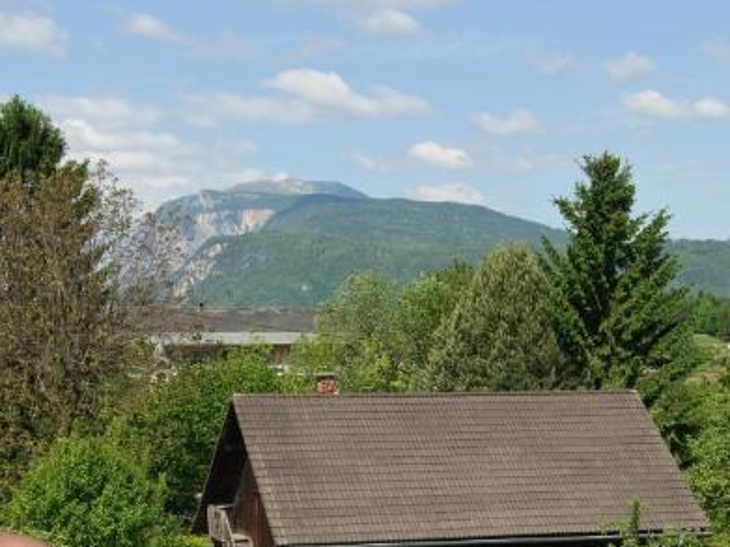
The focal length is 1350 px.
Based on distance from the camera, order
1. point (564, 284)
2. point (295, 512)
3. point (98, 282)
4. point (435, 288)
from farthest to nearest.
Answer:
1. point (435, 288)
2. point (564, 284)
3. point (98, 282)
4. point (295, 512)

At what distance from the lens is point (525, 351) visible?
135 ft

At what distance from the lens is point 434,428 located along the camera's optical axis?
29093 millimetres

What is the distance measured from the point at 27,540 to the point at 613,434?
96.2ft

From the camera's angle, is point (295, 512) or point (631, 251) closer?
point (295, 512)

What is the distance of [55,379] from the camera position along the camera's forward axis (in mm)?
32758

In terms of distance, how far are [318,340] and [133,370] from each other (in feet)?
91.9

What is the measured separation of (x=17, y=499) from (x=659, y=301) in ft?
73.8

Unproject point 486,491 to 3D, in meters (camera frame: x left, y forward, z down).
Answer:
(-2.46, 27.18, 4.43)

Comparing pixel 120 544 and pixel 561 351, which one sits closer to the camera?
pixel 120 544

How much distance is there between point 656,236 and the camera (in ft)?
129

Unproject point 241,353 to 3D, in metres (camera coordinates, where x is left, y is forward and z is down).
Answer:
(3.44, 37.55, 2.25)

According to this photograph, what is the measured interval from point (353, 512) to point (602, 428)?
6.71 meters

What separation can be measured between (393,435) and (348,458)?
1.40 meters

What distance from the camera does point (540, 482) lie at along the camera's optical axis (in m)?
27.7

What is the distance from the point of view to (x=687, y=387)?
39.6m

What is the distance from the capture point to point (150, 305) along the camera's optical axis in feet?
115

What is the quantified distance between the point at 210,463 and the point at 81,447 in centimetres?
1107

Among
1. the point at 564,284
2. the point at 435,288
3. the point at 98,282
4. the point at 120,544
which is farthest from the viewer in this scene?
the point at 435,288

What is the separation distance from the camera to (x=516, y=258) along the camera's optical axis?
45.3 metres

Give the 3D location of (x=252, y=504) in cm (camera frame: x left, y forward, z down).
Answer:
(234, 2781, 483)

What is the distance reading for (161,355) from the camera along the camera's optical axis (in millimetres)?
37985

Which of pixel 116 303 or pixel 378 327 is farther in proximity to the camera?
pixel 378 327
